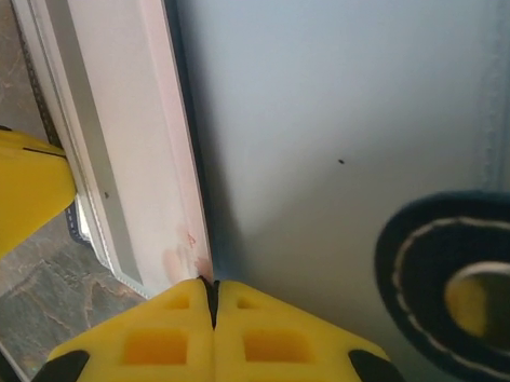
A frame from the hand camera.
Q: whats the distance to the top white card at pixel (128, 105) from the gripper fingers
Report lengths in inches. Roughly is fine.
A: 2
